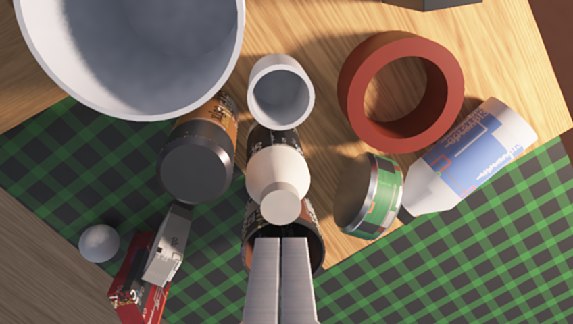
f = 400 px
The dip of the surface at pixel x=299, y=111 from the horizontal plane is 89 degrees.
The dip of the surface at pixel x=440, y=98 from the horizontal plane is 90 degrees.
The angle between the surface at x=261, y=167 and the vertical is 27 degrees.
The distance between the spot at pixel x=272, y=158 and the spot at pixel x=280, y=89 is 10.1 centimeters.
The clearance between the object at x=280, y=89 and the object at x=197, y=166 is 1.8 centimeters.
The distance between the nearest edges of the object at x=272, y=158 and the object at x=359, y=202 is 5.8 centimeters.
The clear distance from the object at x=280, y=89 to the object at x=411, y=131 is 3.1 centimeters.
